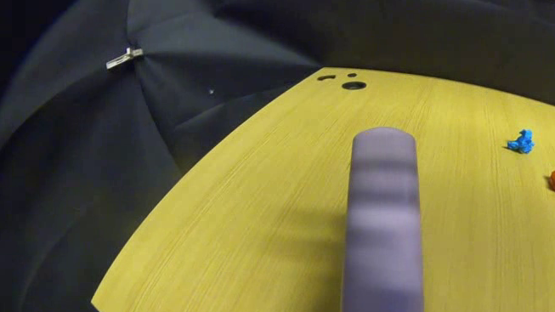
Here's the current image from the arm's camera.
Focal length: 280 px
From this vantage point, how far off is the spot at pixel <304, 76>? 88.3 cm.
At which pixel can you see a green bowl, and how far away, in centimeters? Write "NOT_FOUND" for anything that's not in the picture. NOT_FOUND
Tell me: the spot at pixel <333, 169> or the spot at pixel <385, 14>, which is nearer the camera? The spot at pixel <333, 169>.
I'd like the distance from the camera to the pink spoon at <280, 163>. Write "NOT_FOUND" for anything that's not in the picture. NOT_FOUND
